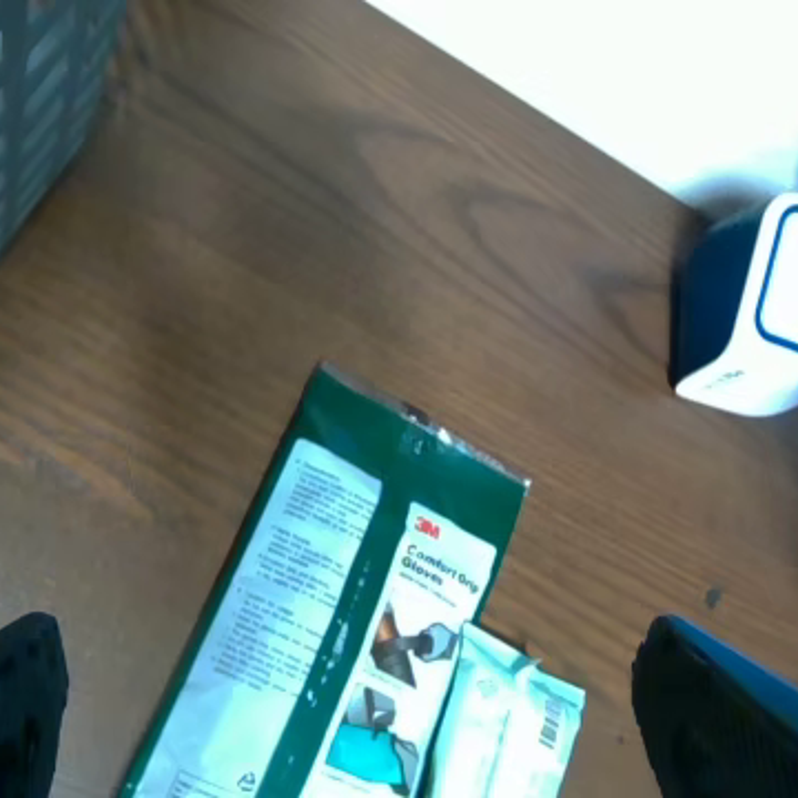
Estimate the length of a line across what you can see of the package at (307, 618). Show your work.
True size ≈ 13.0 cm
Endpoints: (219, 578), (449, 684)
Size in the image = √((449 - 219)² + (684 - 578)²) = 253 px
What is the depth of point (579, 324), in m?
0.466
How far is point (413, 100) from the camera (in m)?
0.461
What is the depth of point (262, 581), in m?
0.347
